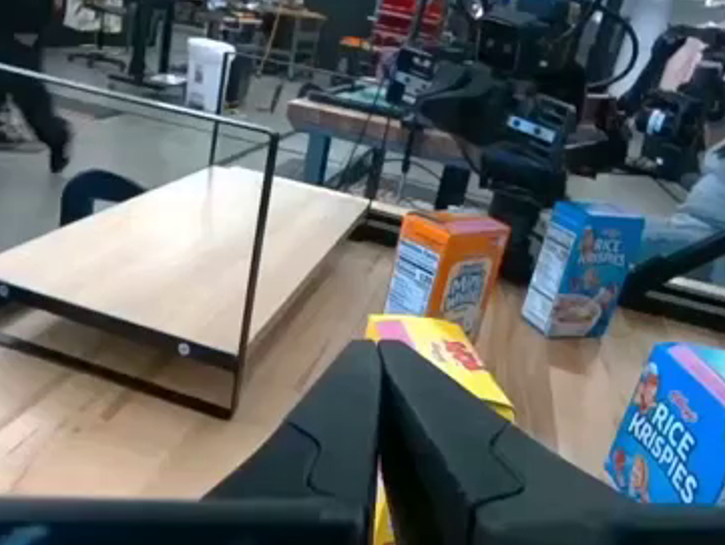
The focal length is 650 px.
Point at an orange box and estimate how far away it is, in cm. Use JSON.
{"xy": [450, 246], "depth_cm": 45.2}
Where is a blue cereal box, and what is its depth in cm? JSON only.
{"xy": [717, 445], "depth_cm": 26.3}
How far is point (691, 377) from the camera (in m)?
0.29
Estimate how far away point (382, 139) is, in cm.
179.0
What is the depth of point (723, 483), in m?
0.26
